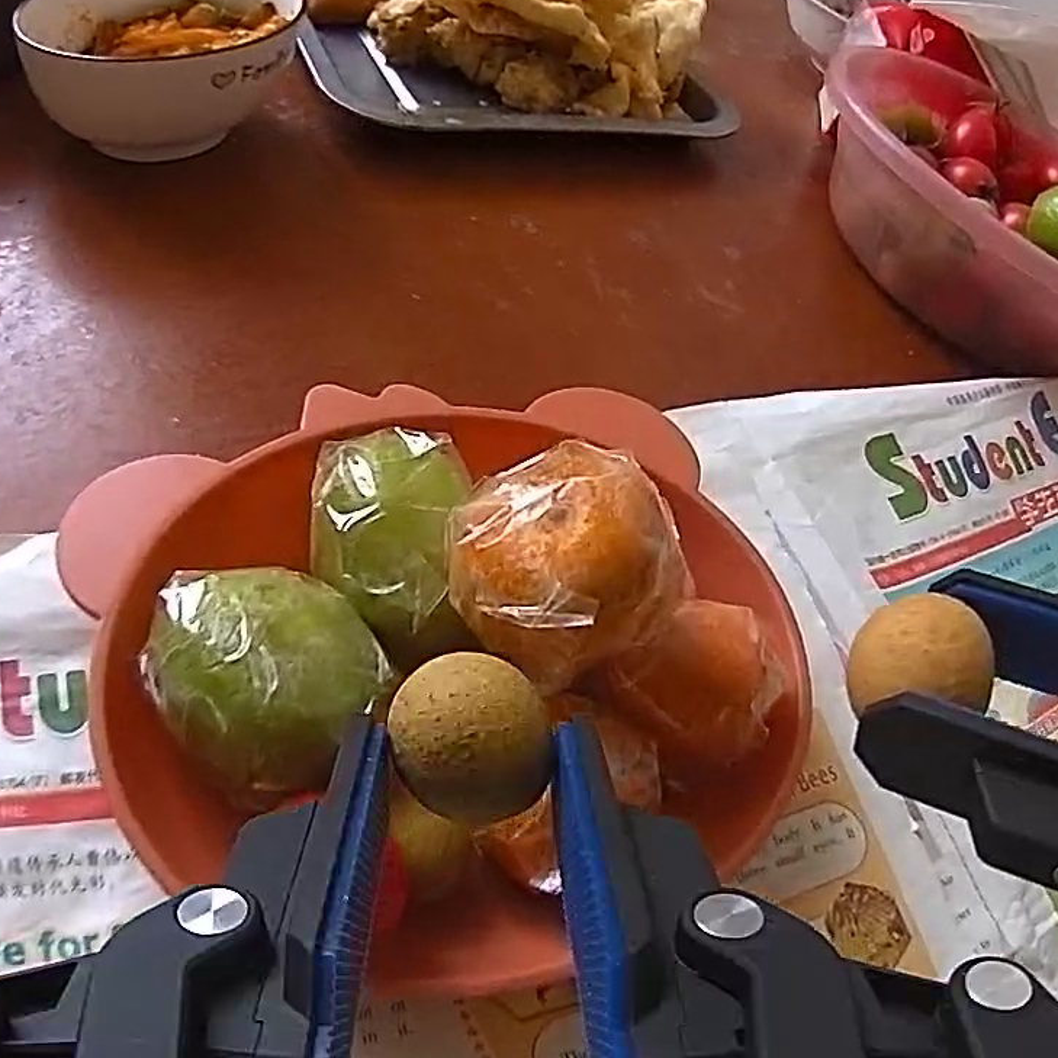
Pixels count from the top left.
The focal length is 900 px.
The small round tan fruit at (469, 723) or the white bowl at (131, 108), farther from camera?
white bowl

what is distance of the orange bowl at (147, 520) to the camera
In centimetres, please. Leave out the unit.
18.5

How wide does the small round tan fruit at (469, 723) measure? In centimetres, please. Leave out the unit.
2.0

